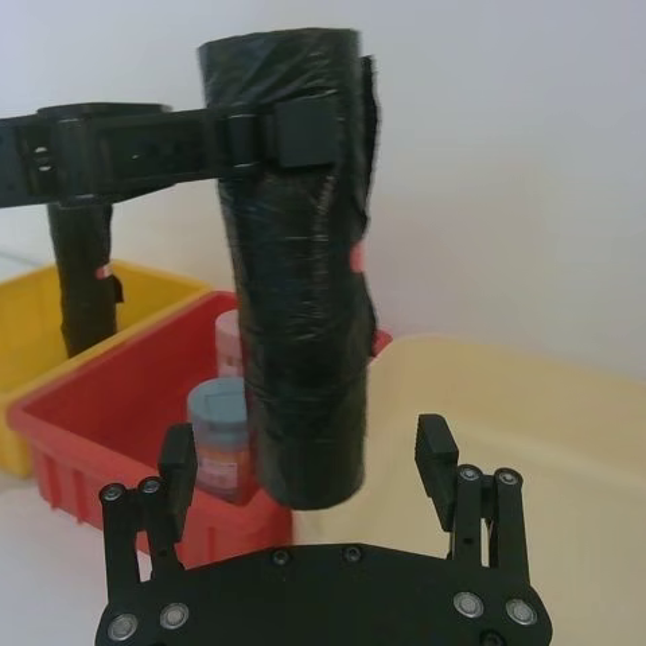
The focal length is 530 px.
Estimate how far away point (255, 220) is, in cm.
16.0
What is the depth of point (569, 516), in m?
0.360
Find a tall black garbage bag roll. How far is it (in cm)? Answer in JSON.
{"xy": [295, 222], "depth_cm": 15.8}
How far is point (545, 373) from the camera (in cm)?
40.3
